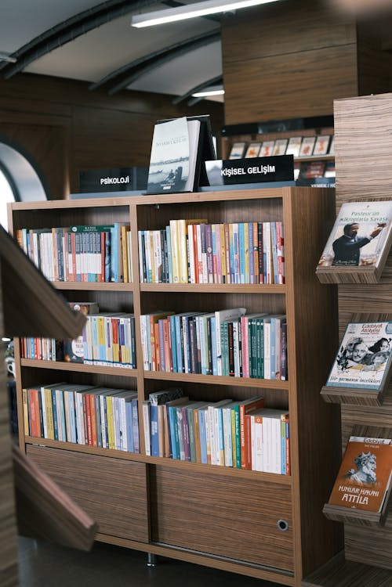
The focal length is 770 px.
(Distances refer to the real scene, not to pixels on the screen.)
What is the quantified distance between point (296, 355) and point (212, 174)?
962mm

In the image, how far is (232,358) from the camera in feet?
11.4

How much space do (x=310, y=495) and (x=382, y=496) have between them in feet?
1.48

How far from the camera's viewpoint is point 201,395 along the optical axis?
13.0 feet

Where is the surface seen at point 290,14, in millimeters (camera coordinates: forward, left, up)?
(7293, -889, 2631)

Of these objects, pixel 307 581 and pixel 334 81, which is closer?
pixel 307 581

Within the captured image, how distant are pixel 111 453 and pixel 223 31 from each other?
5.19 meters

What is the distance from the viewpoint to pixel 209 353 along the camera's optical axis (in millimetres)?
3549

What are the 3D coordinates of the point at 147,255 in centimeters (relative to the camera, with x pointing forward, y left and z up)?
(371, 23, 18)

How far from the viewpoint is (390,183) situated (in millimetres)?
3141

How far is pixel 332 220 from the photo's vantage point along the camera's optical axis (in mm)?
3500

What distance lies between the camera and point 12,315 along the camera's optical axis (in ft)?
4.17

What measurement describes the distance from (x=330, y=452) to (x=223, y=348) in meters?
0.68

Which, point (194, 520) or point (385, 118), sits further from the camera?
point (194, 520)

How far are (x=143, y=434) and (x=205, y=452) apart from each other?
368 millimetres

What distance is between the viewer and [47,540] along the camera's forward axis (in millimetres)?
1228

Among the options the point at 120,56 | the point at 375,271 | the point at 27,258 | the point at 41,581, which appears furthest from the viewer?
the point at 120,56

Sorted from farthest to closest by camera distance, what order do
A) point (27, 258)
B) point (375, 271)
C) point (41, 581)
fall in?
1. point (41, 581)
2. point (375, 271)
3. point (27, 258)

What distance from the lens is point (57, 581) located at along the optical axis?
3.66m

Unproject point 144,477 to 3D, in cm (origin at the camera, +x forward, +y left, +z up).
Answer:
(379, 25, -90)

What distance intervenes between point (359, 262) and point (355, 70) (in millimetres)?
4438

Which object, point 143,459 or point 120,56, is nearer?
point 143,459

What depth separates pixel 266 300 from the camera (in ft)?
12.2
